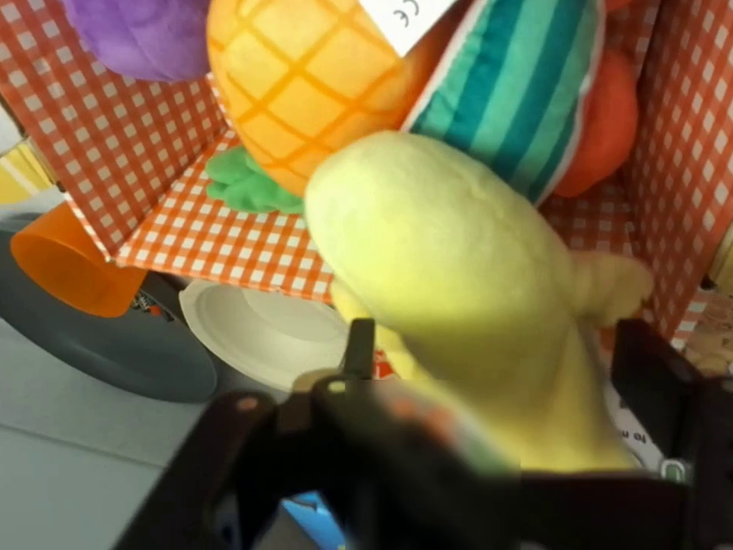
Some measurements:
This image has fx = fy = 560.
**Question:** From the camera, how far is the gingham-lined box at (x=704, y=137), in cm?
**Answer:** 16.7cm.

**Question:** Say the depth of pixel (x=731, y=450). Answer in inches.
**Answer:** 3.6in.

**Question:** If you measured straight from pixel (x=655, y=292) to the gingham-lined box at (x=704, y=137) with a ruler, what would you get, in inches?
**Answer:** 2.4in.

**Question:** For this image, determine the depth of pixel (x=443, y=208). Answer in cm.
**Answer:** 14.5cm.

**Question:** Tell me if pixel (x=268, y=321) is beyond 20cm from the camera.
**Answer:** Yes.

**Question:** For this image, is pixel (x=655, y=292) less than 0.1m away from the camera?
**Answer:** No.

